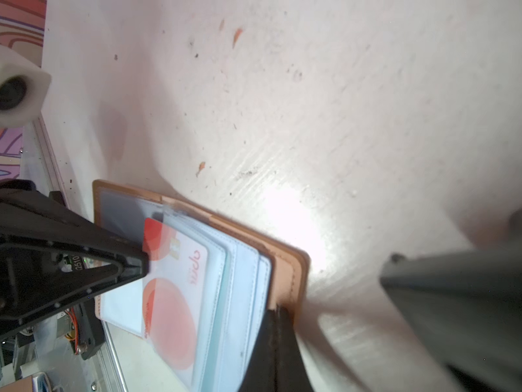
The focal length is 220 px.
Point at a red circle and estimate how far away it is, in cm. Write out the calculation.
Location: (179, 298)
Opposite edges: (165, 279), (173, 368)
Span in pixels = sqrt((173 - 165)^2 + (368 - 279)^2) = 89 px
Physical span ≈ 5.5 cm
Distance from the camera = focal length * physical span / span in pixels = 220 * 5.5 / 89 = 13.6 cm
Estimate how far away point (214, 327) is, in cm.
11.4
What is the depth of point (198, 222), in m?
0.118
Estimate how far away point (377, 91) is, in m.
0.069
